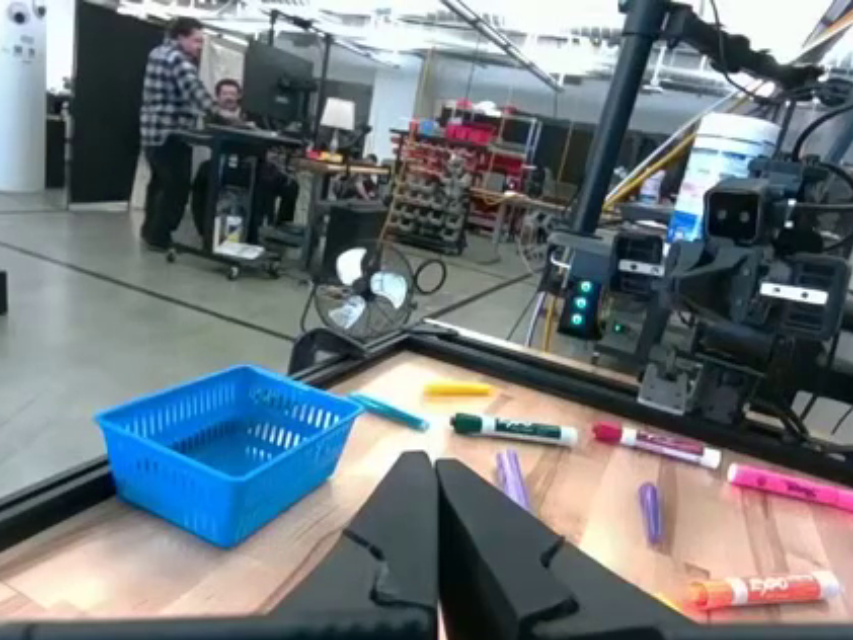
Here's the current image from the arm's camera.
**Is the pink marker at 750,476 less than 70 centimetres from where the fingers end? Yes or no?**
yes

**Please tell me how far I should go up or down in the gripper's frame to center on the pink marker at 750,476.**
down: 17.6 centimetres

